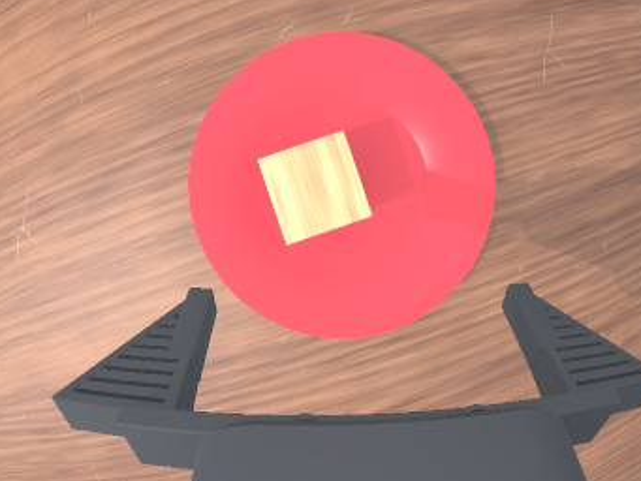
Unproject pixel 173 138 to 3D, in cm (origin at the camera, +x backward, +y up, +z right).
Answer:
(-26.3, 6.5, -9.4)

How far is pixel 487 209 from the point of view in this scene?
252 mm

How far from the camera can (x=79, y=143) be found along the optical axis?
262 mm

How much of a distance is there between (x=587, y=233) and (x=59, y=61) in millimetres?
398

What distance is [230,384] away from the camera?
10.97 inches

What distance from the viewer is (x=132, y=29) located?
255mm

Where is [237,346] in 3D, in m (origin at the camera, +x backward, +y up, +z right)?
(-0.276, -0.069, -0.054)

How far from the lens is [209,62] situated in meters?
0.258

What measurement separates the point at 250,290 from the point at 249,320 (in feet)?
0.091

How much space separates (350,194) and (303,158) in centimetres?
3.0

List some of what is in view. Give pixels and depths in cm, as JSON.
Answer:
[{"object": "block", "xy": [314, 186], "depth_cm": 21.7}, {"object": "plate", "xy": [399, 168], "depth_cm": 26.2}]

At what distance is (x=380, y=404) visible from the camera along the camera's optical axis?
11.06 inches

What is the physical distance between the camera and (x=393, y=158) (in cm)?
26.1

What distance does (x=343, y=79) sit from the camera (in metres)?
0.252
